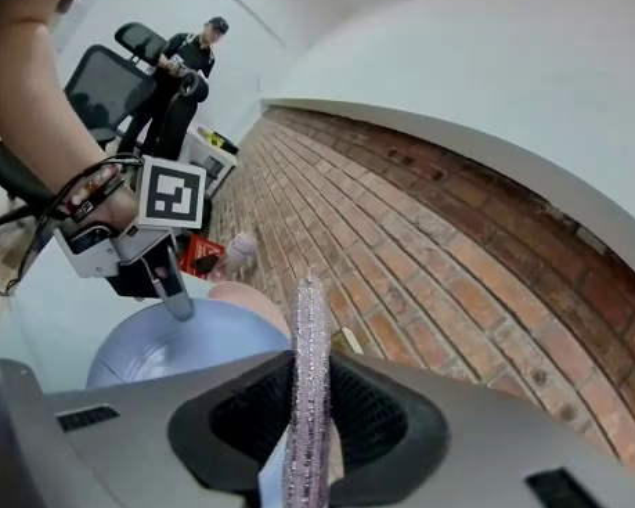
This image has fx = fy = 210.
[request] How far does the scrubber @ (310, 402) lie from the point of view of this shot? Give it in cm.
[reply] 9.3 cm
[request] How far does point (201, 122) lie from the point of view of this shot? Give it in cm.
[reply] 204.0 cm
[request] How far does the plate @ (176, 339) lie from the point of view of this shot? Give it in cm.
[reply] 23.6 cm
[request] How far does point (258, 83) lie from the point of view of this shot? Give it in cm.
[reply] 204.7 cm
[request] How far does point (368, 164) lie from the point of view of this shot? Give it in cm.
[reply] 66.6 cm
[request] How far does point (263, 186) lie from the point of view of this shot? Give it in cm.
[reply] 116.3 cm
